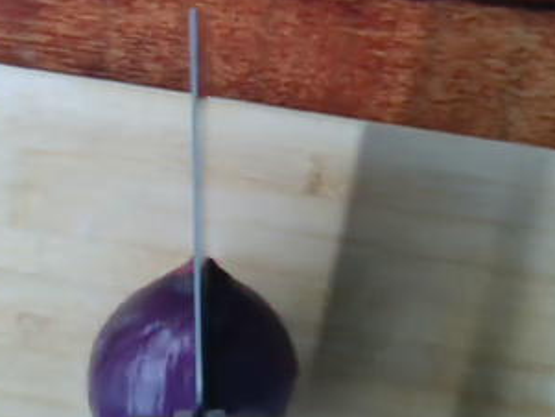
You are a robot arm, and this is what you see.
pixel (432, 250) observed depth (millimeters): 397
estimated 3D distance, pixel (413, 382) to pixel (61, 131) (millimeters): 207
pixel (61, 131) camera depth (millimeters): 399
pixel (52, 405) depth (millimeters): 407
